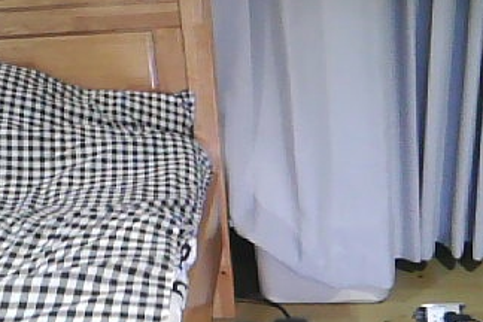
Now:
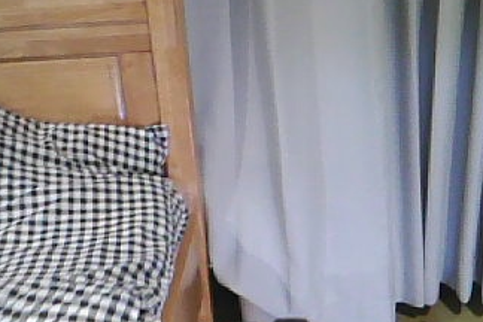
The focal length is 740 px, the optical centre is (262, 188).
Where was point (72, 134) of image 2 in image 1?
[111, 99]
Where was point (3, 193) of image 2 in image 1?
[57, 145]
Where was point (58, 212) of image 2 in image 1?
[104, 161]
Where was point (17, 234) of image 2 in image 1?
[70, 178]
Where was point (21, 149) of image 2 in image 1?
[69, 110]
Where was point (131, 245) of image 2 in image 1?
[167, 187]
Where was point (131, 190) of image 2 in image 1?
[165, 144]
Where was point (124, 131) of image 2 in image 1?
[156, 97]
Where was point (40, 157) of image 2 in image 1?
[86, 117]
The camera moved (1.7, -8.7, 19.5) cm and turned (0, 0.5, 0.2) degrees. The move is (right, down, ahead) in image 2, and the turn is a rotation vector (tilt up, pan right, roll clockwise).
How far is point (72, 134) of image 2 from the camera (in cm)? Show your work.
Match in image 1: (111, 99)
Lens distortion: small
With the camera's turn undone = (111, 99) rotated by (0, -0.5, -0.2) degrees = (104, 99)
Disparity in y = 99 - 134 = -35 px
Pixels from centre = 99 - 188 = -89 px
Depth = (focal length * move down - pixels from centre * move ahead) / disparity = (740 * (-8.7) - (-89) * 19.5) / (-35) = (-6438 - (-1735.5)) / (-35) = -4702.5 / (-35) = 134.4 cm
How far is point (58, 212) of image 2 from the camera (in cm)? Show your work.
Match in image 1: (104, 161)
Lens distortion: small
With the camera's turn undone = (104, 161) rotated by (0, -0.5, -0.2) degrees = (97, 162)
Disparity in y = 162 - 212 = -50 px
Pixels from centre = 162 - 188 = -26 px
Depth = (focal length * move down - pixels from centre * move ahead) / disparity = (740 * (-8.7) - (-26) * 19.5) / (-50) = (-6438 - (-507)) / (-50) = -5931 / (-50) = 118.6 cm
